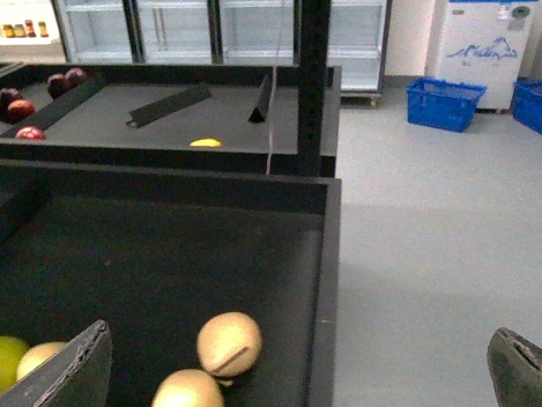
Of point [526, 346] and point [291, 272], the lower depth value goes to point [526, 346].
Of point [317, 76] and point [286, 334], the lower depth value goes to point [286, 334].
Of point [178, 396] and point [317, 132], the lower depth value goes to point [178, 396].
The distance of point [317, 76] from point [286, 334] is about 487 mm.
